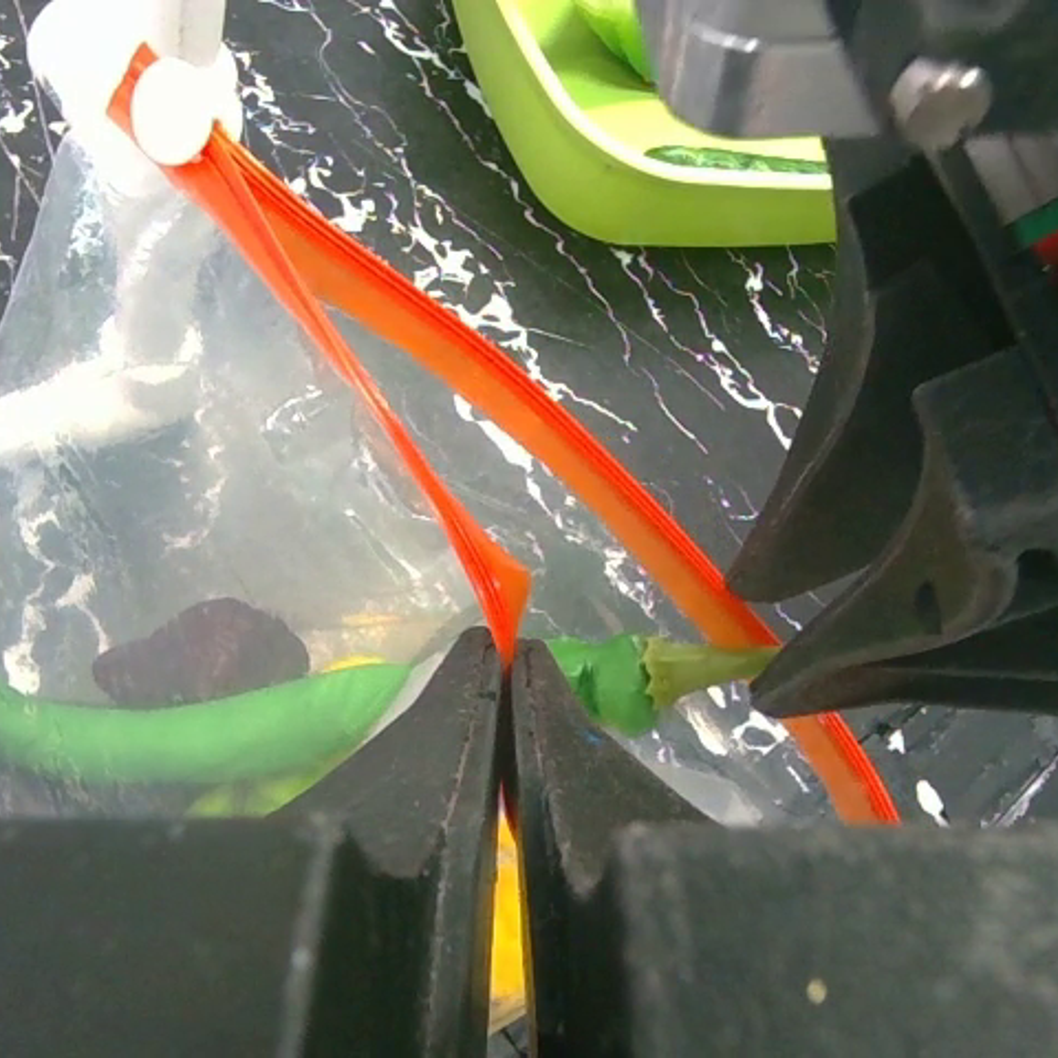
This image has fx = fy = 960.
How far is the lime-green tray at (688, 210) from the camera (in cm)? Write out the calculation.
Actual size ≈ 20.1 cm
Edge pixels: (469, 55), (796, 242)
Size in pixels = √((796 - 469)² + (242 - 55)²) = 377 px
Depth = focal length × actual size / size in pixels = 960 × 20.1 / 377 = 51.2 cm
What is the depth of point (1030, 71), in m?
0.067
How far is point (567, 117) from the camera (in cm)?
42.0
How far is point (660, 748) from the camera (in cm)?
40.5
